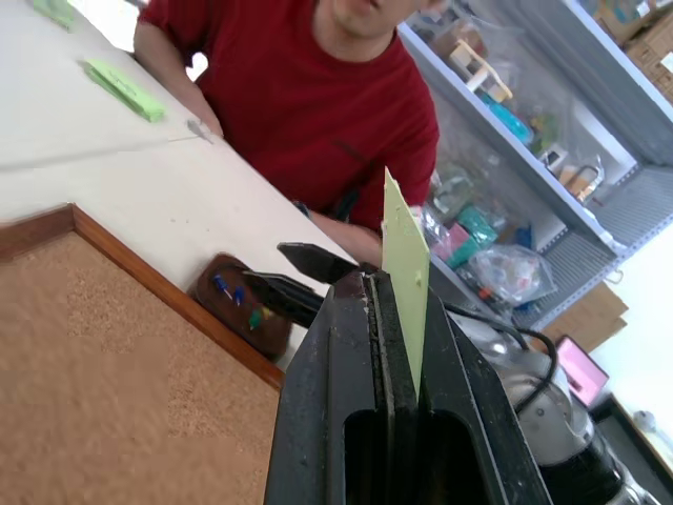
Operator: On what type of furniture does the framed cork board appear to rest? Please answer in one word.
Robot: Table
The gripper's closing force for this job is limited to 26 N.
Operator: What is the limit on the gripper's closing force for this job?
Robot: The gripper's closing force is limited to 26 N.
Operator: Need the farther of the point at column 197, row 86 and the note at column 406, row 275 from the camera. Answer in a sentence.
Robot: Depth comparison of the point at column 197, row 86 and the note at column 406, row 275: the farther is the point at column 197, row 86.
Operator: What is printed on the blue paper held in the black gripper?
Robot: The paper held in the black gripper is pale yellow-green, not blue.
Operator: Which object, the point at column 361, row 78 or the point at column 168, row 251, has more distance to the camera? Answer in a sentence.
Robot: Given the point at column 361, row 78 and the point at column 168, row 251, the farther one from the lens is the point at column 361, row 78.
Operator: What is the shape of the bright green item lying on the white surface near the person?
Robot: A long, narrow strip
